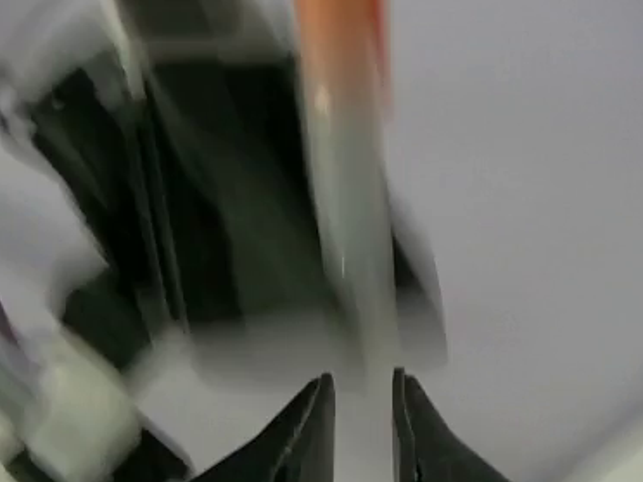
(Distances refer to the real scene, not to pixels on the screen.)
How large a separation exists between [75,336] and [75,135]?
125 millimetres

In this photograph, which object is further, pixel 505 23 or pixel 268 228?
pixel 505 23

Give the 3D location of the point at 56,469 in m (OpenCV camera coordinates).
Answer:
(-0.187, 0.162, 0.488)

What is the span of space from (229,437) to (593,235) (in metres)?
0.444

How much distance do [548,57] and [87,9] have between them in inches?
18.19

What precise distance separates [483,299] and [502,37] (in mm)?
259

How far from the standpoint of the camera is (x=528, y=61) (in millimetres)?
656

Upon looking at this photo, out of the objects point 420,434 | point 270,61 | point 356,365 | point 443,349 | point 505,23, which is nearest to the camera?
point 420,434

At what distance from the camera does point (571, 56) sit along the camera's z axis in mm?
651

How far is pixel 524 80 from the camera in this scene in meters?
0.660

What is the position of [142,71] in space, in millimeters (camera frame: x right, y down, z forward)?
(-51, -48, 208)

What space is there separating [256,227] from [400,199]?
1.730 feet

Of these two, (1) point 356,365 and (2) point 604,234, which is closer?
(1) point 356,365

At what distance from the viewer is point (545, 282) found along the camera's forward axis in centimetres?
69.0

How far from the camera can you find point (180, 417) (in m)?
0.749

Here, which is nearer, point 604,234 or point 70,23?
point 604,234

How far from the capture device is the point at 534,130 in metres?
0.666

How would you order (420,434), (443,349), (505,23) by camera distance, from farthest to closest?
(443,349), (505,23), (420,434)

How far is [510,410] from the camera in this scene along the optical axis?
71.8 cm

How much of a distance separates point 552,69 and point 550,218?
0.144m

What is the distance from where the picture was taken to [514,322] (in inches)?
27.61

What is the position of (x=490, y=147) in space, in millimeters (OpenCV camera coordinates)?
(167, -92, 674)

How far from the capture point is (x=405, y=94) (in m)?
0.675
